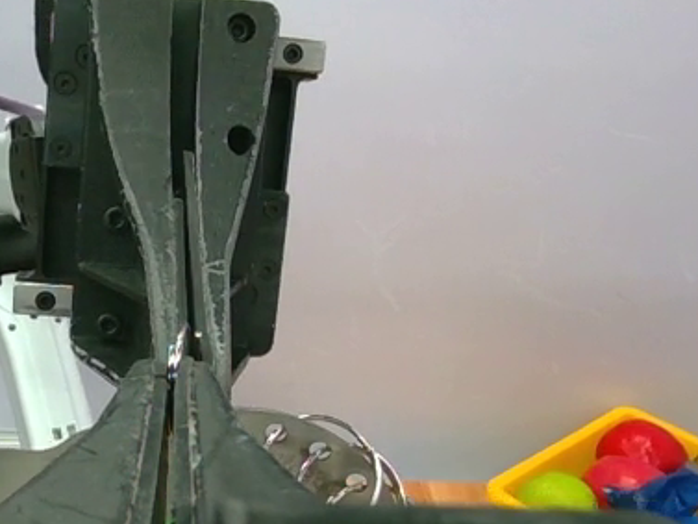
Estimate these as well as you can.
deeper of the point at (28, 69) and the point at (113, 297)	the point at (28, 69)
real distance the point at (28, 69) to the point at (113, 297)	53cm
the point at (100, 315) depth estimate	20cm
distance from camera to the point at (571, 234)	83cm
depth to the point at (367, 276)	81cm
